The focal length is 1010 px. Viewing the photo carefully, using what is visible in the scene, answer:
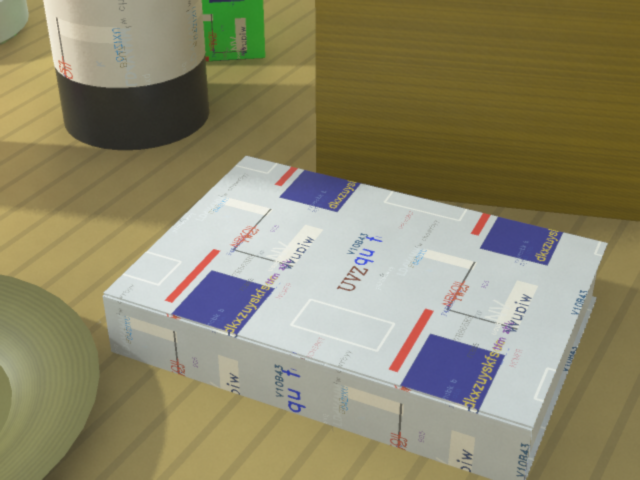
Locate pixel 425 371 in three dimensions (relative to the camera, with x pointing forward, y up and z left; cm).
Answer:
(38.2, -5.0, -4.0)

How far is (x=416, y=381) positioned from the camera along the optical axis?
14.86 inches

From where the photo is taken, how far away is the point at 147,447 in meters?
0.393

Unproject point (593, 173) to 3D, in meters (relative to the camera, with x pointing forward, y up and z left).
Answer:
(0.511, 0.034, -0.138)

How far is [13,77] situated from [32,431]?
0.340m

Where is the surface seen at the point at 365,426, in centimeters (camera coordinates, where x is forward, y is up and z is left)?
(39.4, -7.3, -1.8)

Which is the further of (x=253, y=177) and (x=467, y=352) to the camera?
(x=253, y=177)

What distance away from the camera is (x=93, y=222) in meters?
0.521

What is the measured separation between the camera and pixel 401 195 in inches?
19.02

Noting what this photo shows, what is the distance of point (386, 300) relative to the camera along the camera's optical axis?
0.417 m

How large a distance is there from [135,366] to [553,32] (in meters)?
0.245

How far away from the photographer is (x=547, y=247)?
44.8 cm

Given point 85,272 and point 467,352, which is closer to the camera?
point 467,352

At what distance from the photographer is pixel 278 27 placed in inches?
28.57

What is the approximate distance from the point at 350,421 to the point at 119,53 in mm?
259

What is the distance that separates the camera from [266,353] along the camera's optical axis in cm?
39.7

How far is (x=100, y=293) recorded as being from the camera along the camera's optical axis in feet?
1.552

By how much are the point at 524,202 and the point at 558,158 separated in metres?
0.031

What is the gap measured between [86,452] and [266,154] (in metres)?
0.236

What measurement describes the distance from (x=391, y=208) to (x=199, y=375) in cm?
12.2
